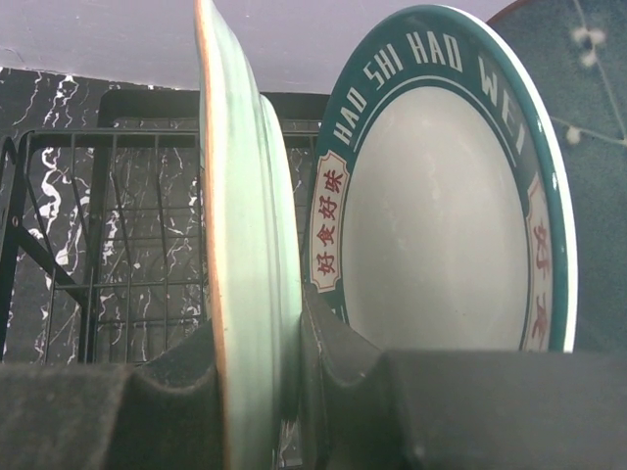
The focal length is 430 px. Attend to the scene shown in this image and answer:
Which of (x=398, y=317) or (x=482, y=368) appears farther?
(x=398, y=317)

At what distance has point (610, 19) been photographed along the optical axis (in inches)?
5.90

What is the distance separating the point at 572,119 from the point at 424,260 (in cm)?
8.2

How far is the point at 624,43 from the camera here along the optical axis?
148mm

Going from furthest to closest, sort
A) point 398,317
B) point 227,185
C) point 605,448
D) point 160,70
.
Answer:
point 160,70 → point 398,317 → point 227,185 → point 605,448

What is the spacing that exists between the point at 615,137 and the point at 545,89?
4.0 cm

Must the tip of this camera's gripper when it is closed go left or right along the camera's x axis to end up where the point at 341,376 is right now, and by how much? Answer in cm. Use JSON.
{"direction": "right", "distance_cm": 2.4}

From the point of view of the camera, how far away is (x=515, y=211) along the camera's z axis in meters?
0.13

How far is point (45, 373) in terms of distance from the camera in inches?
1.26

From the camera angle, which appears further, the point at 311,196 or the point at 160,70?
the point at 160,70

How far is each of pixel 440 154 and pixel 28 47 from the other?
554 millimetres

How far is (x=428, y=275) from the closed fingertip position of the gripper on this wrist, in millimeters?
74

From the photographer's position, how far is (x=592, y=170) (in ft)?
0.57

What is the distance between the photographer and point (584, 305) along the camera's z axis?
170 millimetres

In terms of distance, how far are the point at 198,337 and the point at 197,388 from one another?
0.04m

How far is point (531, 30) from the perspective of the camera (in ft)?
0.60

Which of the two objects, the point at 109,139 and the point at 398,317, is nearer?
the point at 398,317

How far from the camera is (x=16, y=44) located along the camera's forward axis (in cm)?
49.1

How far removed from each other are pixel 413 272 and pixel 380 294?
3.5cm

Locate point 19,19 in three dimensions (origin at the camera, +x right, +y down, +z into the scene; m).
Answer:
(-0.341, -0.250, 0.463)

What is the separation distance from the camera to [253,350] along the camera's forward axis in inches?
3.72

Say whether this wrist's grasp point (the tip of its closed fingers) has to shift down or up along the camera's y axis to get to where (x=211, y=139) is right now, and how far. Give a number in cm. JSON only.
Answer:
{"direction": "up", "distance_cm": 4.2}

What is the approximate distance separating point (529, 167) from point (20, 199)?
0.24 meters

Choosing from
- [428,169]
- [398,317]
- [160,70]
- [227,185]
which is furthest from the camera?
[160,70]

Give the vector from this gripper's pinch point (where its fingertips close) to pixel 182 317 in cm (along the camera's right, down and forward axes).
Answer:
(-12.0, 6.9, 29.5)

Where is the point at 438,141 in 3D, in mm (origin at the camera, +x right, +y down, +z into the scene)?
(49, -37, 173)

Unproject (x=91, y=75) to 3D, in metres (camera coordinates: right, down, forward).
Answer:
(-0.295, -0.212, 0.541)
